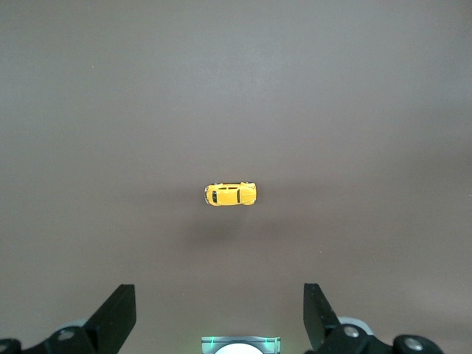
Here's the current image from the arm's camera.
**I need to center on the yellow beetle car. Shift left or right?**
left

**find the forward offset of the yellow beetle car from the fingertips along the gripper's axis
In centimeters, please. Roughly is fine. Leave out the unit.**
43

